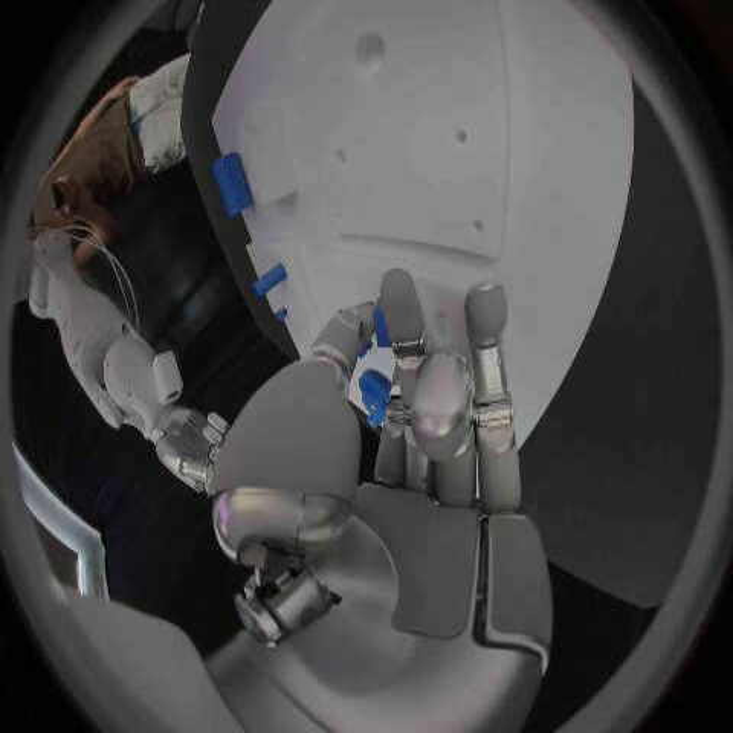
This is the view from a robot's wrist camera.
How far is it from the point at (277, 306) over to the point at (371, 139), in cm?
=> 26.2 cm
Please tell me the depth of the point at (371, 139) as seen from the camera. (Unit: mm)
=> 80 mm
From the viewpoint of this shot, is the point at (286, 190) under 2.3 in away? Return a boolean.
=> false
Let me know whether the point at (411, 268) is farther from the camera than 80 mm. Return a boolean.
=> true
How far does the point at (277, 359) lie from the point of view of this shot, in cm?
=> 131.2 cm
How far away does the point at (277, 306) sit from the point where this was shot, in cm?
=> 29.8 cm
